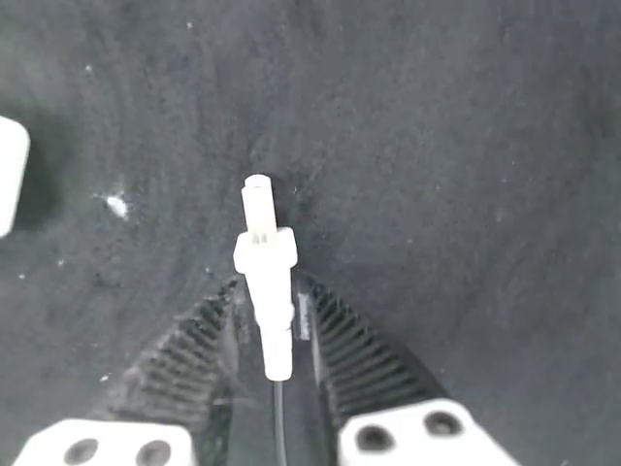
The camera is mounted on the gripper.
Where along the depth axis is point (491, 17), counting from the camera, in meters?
Estimated at 0.108 meters.
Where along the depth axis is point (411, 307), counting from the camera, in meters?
Estimated at 0.127 meters.
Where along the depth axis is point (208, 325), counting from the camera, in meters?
Estimated at 0.102 meters.
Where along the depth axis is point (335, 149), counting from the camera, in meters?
Estimated at 0.114 meters.
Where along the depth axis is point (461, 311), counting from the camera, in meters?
Estimated at 0.129 meters.
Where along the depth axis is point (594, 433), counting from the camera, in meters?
Estimated at 0.145 meters.
